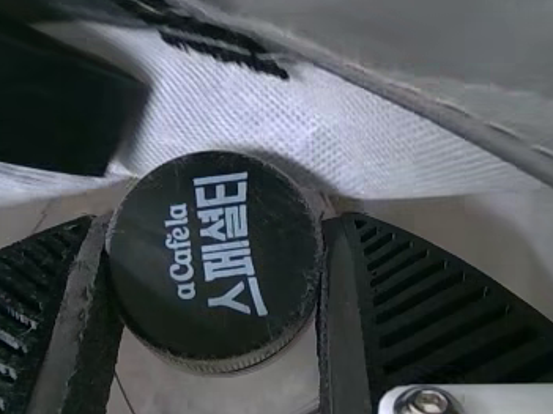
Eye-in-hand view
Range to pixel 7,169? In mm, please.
141
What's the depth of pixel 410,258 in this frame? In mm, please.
102
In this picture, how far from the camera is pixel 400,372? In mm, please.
78
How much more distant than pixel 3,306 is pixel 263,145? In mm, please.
37
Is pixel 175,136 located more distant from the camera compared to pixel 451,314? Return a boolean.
True
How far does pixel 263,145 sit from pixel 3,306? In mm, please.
59
